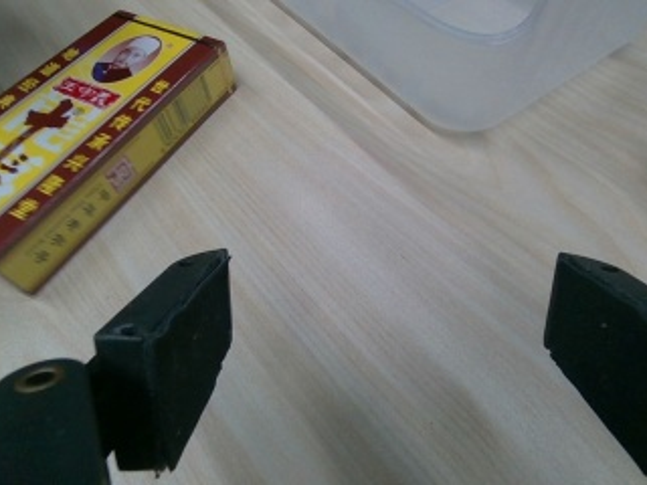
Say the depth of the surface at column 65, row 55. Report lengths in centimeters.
About 18.5 cm.

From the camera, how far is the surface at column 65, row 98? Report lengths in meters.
About 0.170 m.

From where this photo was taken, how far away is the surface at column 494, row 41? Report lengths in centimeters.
About 13.3 cm.

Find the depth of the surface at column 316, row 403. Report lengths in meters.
About 0.129 m.

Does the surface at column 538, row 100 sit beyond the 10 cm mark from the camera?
Yes.

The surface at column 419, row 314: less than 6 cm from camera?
No.

